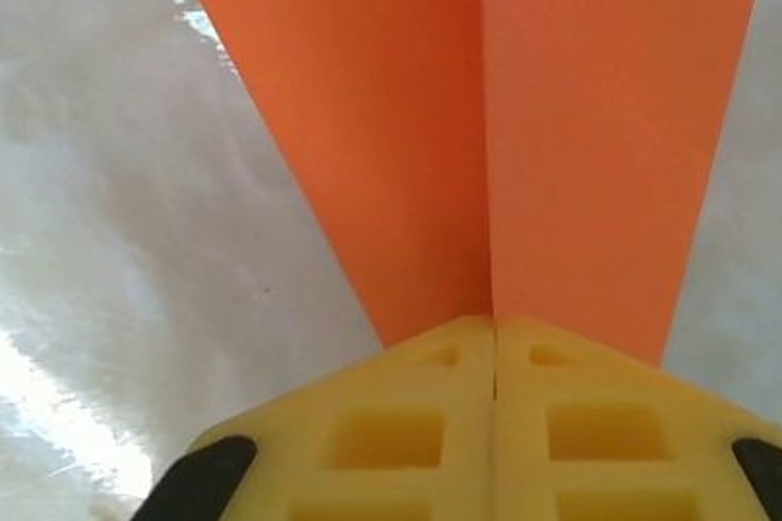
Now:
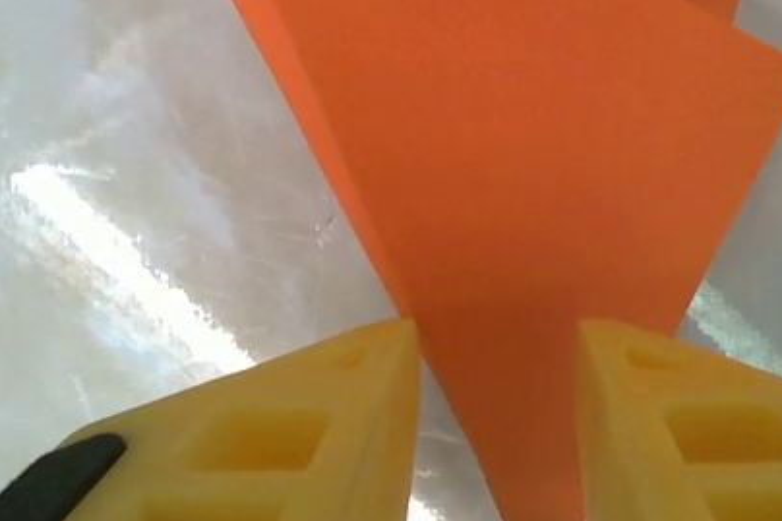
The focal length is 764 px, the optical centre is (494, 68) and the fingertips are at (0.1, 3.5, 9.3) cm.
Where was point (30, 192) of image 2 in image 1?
out of view
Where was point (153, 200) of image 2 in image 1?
[73, 275]
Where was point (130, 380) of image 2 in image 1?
[40, 474]
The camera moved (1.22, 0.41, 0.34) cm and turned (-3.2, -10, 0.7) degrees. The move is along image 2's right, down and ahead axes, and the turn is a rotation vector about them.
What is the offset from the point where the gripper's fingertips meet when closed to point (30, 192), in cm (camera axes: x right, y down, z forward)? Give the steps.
Same point in image 1: out of view, so can't triangulate
Depth by eye: about 11.9 cm
Right of the camera = (x - centre x) * depth / focal length = (30 - 494) * 11.9 / 764 = -7.2 cm
Down from the camera = (y - centre y) * depth / focal length = (192 - 68) * 11.9 / 764 = 1.9 cm
Offset = (right, down, depth) - fingertips = (-7.2, 1.9, 11.9) - (0.1, 3.5, 9.3) = (-7.3, -1.6, 2.6) cm
Would closing now pinch that exact spot? no
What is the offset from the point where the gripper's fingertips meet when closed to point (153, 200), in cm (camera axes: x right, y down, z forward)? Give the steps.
Same point in image 1: (73, 275)
Lens distortion: small
With the camera's turn undone = (73, 275) rotated by (3.2, 10, -0.7) degrees = (239, 220)
Shift in x = 239 - 153 = 86 px
Pixels from centre = 239 - 494 = -255 px
Depth = (focal length * move right - pixels from centre * move ahead) / shift = (764 * 1.22 - (-255) * 0.34) / 86 = (932.08 - (-86.7)) / 86 = 1018.78 / 86 = 11.8 cm
Right of the camera = (x - centre x) * depth / focal length = (153 - 494) * 11.8 / 764 = -5.3 cm
Down from the camera = (y - centre y) * depth / focal length = (200 - 68) * 11.8 / 764 = 2.0 cm
Offset = (right, down, depth) - fingertips = (-5.3, 2.0, 11.8) - (0.1, 3.5, 9.3) = (-5.4, -1.5, 2.5) cm
Would closing now pinch that exact spot? no
